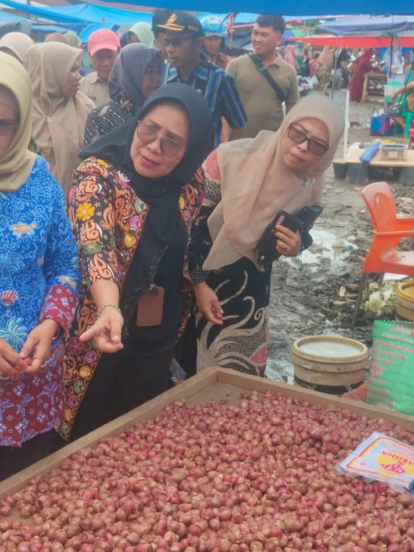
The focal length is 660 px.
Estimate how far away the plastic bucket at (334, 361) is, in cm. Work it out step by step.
Opposite edges: (291, 358), (369, 358)
Real span ~ 37.4 cm
Apparent span = 369 - 291 = 78 px
Depth = focal length * real span / apparent span = 660 * 37.4 / 78 = 316.5 cm
